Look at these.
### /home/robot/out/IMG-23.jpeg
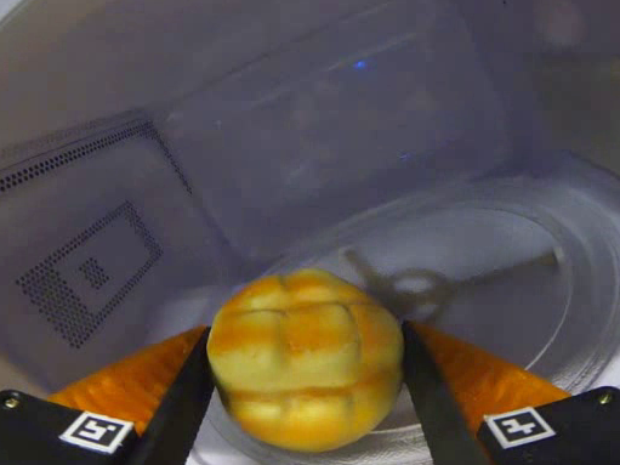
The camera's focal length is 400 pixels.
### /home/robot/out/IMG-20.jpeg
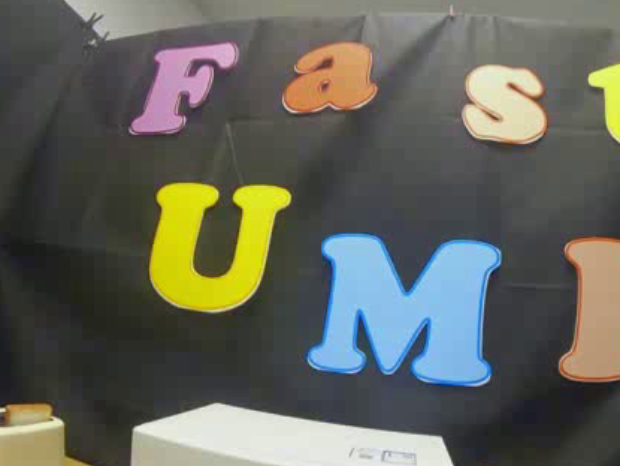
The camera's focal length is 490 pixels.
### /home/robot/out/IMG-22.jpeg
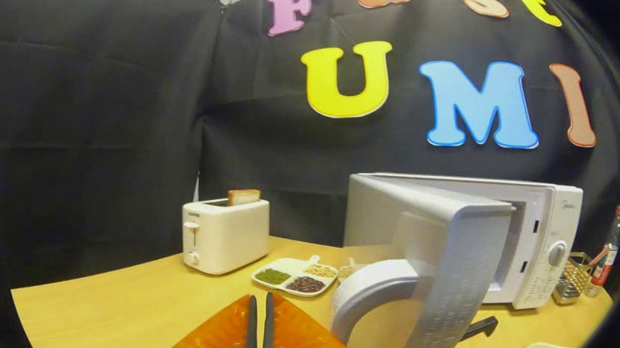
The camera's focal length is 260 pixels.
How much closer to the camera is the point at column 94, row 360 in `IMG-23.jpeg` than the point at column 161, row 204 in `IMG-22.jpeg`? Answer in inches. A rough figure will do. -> 25 in
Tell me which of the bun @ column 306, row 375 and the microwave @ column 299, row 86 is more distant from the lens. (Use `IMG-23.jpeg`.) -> the microwave
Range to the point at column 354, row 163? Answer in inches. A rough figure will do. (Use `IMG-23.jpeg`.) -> 12 in
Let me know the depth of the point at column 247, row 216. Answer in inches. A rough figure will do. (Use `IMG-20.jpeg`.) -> 40 in
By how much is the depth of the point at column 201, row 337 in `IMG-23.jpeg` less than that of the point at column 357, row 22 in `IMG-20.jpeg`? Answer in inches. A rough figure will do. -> 41 in
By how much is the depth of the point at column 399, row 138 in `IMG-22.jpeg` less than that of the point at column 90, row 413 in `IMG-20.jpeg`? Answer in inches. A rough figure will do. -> 9 in
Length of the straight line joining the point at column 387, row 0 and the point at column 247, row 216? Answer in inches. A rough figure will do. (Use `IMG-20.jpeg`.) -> 73 in
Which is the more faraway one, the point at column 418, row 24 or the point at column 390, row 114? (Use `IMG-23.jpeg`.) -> the point at column 390, row 114
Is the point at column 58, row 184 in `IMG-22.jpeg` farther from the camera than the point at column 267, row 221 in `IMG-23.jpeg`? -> yes
